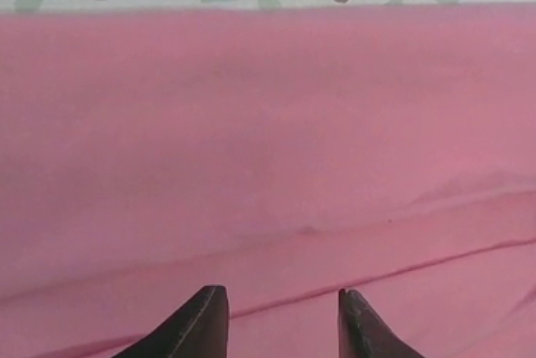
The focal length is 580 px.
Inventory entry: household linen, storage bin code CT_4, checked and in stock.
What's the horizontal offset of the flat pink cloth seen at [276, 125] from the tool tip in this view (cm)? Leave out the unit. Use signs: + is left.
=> +0.7
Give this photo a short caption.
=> Gripper over creased pink cloth
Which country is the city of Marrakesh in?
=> Morocco
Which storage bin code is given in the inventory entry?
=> CT_4
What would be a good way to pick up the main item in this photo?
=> Pinch it gently along one of its raised folds and lift slowly.
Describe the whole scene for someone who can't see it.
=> A pink cloth fills nearly the whole view, smooth in the upper part and creased with slanting folds lower down. Two dark gripper fingers reach in from the bottom edge. A thin strip of a pale surface with greenish patches shows along the top.
